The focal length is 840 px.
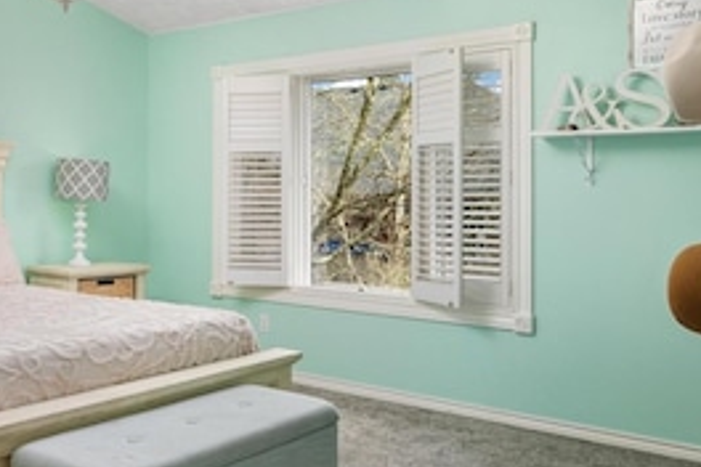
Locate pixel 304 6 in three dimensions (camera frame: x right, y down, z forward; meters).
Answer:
(-0.29, -1.34, 4.93)

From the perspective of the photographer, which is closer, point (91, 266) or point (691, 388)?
point (691, 388)

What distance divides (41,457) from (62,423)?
0.25 metres

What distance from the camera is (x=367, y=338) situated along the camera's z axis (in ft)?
15.8

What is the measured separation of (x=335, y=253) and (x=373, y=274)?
271 millimetres

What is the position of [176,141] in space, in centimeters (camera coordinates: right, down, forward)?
(-117, -61, 548)

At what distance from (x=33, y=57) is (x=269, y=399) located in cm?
300

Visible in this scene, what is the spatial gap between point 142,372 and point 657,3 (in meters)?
2.72

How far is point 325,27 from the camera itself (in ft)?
16.0

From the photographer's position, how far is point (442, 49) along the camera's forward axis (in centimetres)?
446

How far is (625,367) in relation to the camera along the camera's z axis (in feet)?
13.4

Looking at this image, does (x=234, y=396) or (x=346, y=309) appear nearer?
(x=234, y=396)

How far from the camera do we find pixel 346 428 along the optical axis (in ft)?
13.5

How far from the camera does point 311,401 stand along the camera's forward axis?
296 cm

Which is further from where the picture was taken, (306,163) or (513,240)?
(306,163)

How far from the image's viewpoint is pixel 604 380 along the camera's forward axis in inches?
163

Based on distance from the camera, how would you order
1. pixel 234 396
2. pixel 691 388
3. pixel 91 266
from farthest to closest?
pixel 91 266
pixel 691 388
pixel 234 396

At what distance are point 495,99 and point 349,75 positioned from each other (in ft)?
3.17

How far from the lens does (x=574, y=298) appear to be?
4195 millimetres

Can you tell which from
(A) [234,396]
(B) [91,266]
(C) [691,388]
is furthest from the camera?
(B) [91,266]

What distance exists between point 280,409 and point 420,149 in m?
2.09

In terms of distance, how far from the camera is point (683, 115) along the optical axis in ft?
5.88

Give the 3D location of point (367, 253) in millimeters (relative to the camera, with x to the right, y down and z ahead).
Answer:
(76, 116, 5149)
